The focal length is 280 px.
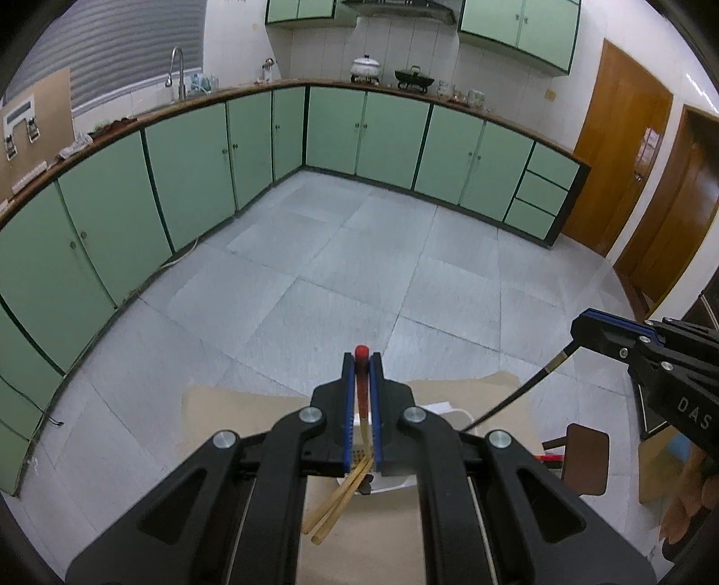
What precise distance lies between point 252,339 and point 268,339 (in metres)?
0.068

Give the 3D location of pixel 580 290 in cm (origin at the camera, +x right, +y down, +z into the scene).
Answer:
(158.7, -3.2, 154.2)

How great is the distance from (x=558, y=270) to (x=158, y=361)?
8.011ft

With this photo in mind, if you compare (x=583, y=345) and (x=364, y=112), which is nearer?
(x=583, y=345)

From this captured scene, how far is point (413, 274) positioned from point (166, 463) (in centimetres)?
137.8

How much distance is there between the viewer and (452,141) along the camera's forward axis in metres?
1.608

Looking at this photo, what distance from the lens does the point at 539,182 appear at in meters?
1.528

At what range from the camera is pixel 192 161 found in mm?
1065

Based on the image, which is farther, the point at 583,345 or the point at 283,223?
the point at 283,223

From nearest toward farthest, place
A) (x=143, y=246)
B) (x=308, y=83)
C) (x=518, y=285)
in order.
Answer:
1. (x=143, y=246)
2. (x=518, y=285)
3. (x=308, y=83)

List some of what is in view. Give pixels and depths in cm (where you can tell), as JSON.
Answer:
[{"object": "red-topped chopstick", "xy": [360, 383]}, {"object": "brown stool", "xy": [584, 455]}, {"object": "white holder", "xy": [443, 412]}, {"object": "cardboard-covered table", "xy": [234, 410], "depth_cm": 35.3}]

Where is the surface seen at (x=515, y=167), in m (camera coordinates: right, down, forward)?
(1.056, -0.875, 1.539)

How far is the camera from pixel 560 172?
1.397 meters

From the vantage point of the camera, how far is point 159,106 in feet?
3.283

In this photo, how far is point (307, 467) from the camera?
67 mm

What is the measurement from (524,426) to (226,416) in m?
0.484

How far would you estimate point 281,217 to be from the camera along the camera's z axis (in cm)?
161.9

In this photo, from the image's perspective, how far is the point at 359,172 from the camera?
2.034 meters
